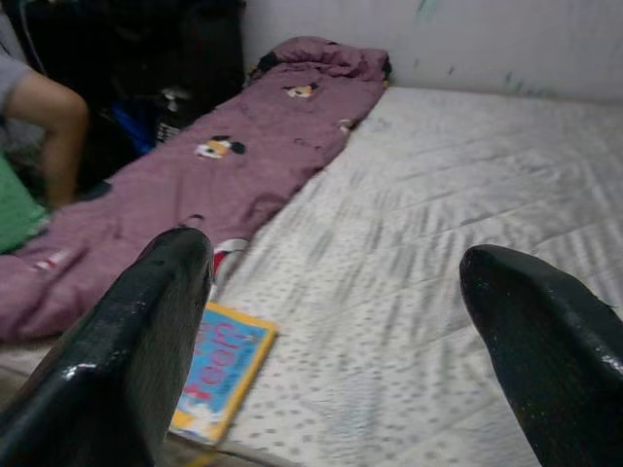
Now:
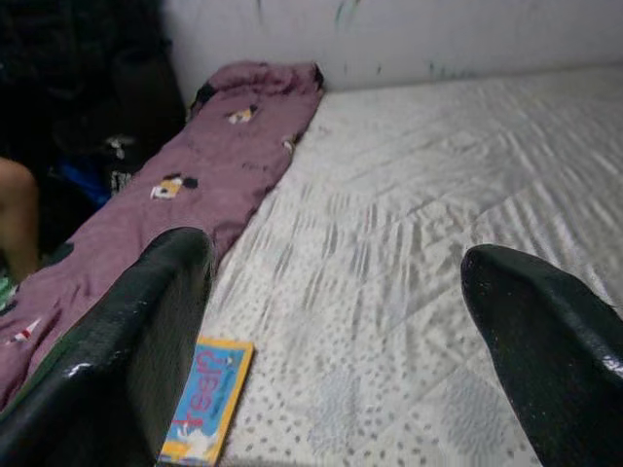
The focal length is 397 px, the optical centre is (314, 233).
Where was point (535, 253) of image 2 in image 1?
[600, 296]
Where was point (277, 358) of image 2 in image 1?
[299, 347]
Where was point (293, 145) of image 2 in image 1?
[349, 131]
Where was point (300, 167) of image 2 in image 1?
[353, 154]
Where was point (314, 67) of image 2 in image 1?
[385, 56]
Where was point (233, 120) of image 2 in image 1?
[291, 93]
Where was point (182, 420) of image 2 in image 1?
[191, 390]
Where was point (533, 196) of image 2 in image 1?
[604, 234]
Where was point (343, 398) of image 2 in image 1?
[363, 406]
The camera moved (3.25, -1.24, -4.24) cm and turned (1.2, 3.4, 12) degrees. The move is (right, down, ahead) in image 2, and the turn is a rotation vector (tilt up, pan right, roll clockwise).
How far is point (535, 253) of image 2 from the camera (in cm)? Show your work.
Match in image 1: (600, 296)
Lens distortion: small
Without the rotation = (600, 296) rotated by (-1.2, -3.4, -12) degrees = (574, 246)
Shift in x = 574 - 535 = 39 px
Pixels from centre = 574 - 314 = 260 px
Depth = (focal length × move right - pixels from centre × move ahead) / shift = (397 × 3.25 - 260 × (-4.24)) / 39 = (1290.25 - (-1102.4)) / 39 = 2392.65 / 39 = 61.4 cm
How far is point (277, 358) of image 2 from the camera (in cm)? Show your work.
Match in image 1: (299, 347)
Lens distortion: small
Without the rotation = (299, 347) rotated by (-1.2, -3.4, -12) degrees = (300, 359)
Shift in x = 300 - 277 = 23 px
Pixels from centre = 300 - 314 = -14 px
Depth = (focal length × move right - pixels from centre × move ahead) / shift = (397 × 3.25 - (-14) × (-4.24)) / 23 = (1290.25 - 59.36) / 23 = 1230.89 / 23 = 53.5 cm
